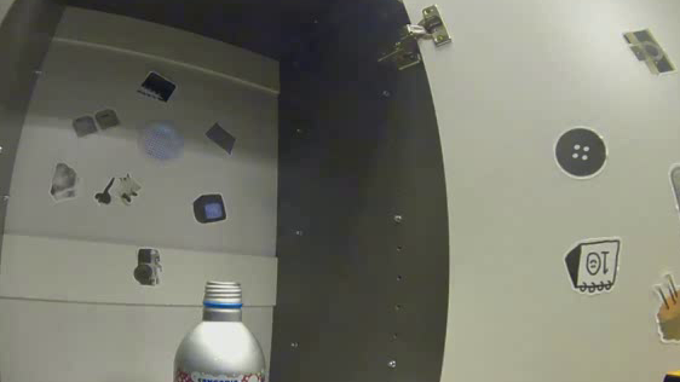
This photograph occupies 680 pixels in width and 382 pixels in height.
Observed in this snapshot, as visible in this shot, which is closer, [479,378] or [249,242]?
[479,378]

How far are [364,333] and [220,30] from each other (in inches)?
19.60

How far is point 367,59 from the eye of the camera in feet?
1.532

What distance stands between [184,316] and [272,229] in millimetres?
193

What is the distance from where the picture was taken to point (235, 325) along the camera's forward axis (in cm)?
23.2

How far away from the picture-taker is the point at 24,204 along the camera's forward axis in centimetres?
31.9

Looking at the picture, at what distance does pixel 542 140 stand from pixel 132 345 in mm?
486

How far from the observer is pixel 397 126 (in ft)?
1.370

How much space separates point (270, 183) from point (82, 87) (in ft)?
0.994

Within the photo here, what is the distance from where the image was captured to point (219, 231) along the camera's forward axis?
1.623 feet

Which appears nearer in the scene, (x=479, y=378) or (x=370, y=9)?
(x=479, y=378)

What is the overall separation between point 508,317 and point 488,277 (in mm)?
42

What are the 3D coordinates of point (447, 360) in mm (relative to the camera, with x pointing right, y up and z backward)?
(105, -162, -311)

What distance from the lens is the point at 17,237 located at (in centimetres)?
30.2

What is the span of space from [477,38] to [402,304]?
30.8cm

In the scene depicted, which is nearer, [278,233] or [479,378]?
[479,378]

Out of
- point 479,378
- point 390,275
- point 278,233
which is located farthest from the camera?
point 278,233

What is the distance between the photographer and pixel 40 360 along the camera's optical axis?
0.942ft

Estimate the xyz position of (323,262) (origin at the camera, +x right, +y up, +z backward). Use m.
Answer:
(-0.018, -0.097, -0.463)

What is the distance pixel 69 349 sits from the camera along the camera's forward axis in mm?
316

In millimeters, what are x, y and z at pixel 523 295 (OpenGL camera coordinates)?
(152, -84, -280)

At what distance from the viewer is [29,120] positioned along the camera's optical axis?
1.104ft

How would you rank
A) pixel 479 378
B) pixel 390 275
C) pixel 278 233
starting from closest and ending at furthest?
pixel 479 378 → pixel 390 275 → pixel 278 233
